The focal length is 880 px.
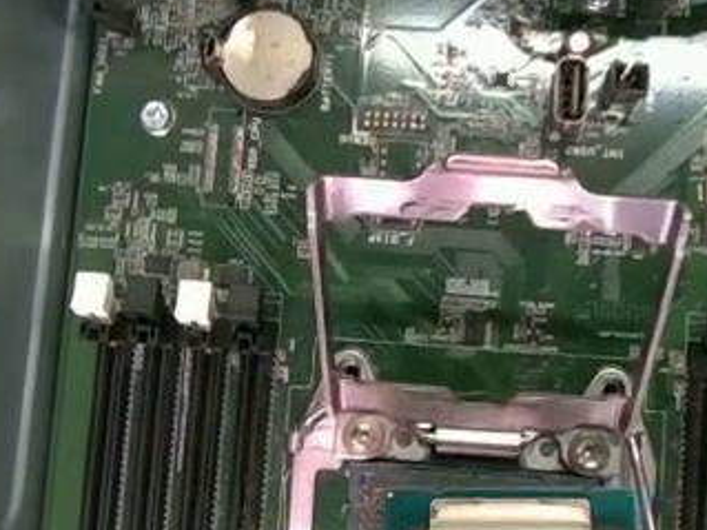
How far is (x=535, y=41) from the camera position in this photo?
0.190m

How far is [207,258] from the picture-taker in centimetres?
19.6

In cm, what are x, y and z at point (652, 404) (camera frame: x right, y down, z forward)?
(6.3, 3.0, 18.0)

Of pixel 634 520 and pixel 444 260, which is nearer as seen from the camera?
pixel 634 520

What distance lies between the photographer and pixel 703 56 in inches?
7.30

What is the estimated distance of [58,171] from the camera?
7.69 inches

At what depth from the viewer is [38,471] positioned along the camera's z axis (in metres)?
0.194

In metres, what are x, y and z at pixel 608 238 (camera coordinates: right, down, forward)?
(0.055, -0.006, 0.185)

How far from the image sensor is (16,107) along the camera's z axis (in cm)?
17.8

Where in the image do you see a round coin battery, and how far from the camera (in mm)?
(262, 58), 192 mm

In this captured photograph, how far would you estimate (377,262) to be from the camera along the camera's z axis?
0.625ft

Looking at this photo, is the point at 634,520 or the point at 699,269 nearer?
the point at 634,520

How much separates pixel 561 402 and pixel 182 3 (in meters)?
0.121

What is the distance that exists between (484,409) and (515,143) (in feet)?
0.189

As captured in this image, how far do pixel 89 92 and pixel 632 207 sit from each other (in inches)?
4.79

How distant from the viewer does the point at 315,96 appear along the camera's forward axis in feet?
0.642

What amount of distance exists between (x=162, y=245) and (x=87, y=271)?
0.057 ft

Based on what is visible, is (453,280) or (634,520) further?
(453,280)

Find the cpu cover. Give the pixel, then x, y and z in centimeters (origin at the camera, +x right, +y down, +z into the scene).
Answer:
[497, 213], at (3.1, -1.1, 18.9)
